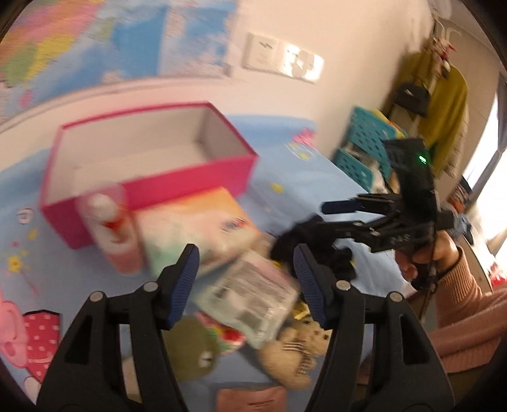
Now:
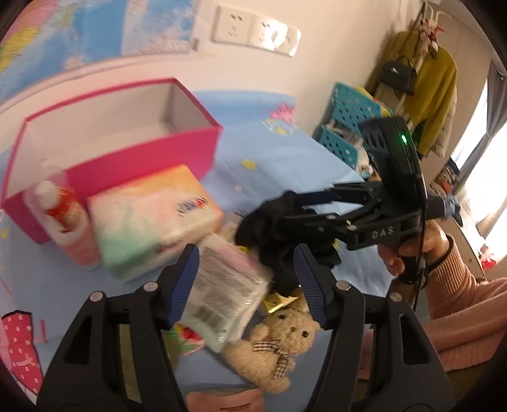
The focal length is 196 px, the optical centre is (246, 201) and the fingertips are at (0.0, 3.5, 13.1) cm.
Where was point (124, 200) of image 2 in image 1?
[173, 217]
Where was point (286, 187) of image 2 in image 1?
[311, 211]
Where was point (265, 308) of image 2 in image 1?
[292, 315]
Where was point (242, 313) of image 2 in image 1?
[276, 316]
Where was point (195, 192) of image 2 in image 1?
[236, 213]
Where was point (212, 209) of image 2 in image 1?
[251, 229]
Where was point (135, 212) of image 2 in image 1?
[184, 229]
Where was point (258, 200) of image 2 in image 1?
[286, 222]
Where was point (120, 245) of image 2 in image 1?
[169, 256]
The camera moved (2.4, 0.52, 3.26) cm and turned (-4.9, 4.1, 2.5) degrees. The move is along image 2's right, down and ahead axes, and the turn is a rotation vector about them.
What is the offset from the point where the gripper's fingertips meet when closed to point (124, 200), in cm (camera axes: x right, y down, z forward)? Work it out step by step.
Match in image 1: (173, 217)
Lens distortion: too large to triangulate
Depth ≈ 16.5 cm
Right of the camera ≈ -11.9 cm
Down from the camera ≈ -0.1 cm
From the fingertips = (right, down, depth) − fingertips = (-11.9, -0.1, 16.5) − (0.0, 3.5, 13.1) = (-11.9, -3.6, 3.4) cm
Is that point where the fingertips would close? no
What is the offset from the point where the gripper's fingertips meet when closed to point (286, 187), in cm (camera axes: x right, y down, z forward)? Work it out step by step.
Match in image 1: (311, 211)
Lens distortion: small
Corrected for the turn = (311, 211) rotated by (4.9, -4.1, -2.5) degrees = (296, 192)
Parallax in x = 296 − 286 = 10 px
Pixels from centre = 296 − 246 = 50 px
Depth = (focal length × move right − pixels from centre × move ahead) ÷ parallax = (196 × 2.4 − 50 × 3.26) ÷ 10 = (470.4 − 163) ÷ 10 = 307.4 ÷ 10 = 30.7 cm
Right of the camera = (x − centre x) × depth ÷ focal length = (286 − 246) × 30.7 ÷ 196 = 6.3 cm
Down from the camera = (y − centre y) × depth ÷ focal length = (187 − 201) × 30.7 ÷ 196 = -2.2 cm
From the fingertips = (right, down, depth) − fingertips = (6.3, -2.2, 30.7) − (0.0, 3.5, 13.1) = (6.3, -5.7, 17.6) cm
Is that point where the fingertips would close? no
